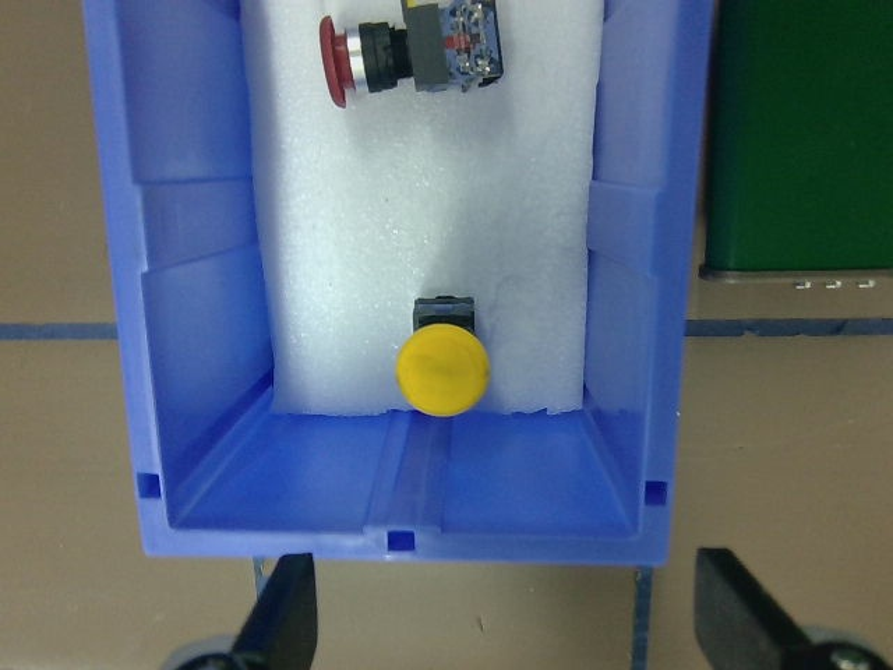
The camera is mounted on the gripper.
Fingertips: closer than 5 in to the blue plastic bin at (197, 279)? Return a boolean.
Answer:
false
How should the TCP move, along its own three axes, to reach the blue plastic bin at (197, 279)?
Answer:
left 4.6 in, up 2.7 in, forward 4.5 in
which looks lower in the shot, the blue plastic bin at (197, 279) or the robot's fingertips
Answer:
the robot's fingertips
